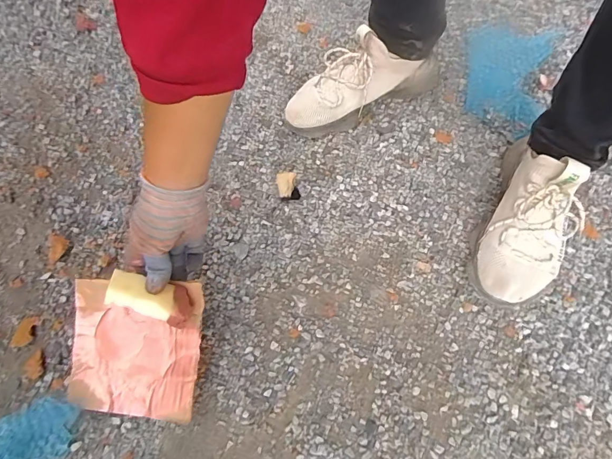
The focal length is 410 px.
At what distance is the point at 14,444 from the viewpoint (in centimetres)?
45.9

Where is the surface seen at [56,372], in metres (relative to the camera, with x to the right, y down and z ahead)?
(-0.304, 0.174, 0.503)

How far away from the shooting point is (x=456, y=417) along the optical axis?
460 millimetres

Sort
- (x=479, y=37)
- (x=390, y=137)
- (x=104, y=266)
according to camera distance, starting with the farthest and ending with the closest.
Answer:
1. (x=479, y=37)
2. (x=390, y=137)
3. (x=104, y=266)

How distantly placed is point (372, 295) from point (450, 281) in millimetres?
106

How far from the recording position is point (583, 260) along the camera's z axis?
0.541m

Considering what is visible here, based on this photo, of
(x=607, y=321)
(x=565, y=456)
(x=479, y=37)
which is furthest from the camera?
(x=479, y=37)

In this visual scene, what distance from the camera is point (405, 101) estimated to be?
0.679 m

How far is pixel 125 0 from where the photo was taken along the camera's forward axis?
0.270 m

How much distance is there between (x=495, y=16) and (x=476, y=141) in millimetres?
292

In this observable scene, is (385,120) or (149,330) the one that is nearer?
(149,330)

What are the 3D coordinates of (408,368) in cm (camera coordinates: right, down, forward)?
(12.2, 16.5, 48.3)

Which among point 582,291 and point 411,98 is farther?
point 411,98

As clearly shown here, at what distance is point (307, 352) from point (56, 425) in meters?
0.292

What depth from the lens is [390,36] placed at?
572 mm

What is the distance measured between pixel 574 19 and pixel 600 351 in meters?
0.594

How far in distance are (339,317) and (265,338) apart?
0.096 metres

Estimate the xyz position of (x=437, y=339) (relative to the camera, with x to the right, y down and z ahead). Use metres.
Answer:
(0.163, 0.136, 0.501)

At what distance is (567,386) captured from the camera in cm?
46.8

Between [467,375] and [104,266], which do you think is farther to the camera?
[104,266]

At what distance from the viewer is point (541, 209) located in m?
0.490

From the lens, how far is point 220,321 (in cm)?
52.4

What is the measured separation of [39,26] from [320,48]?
569 mm
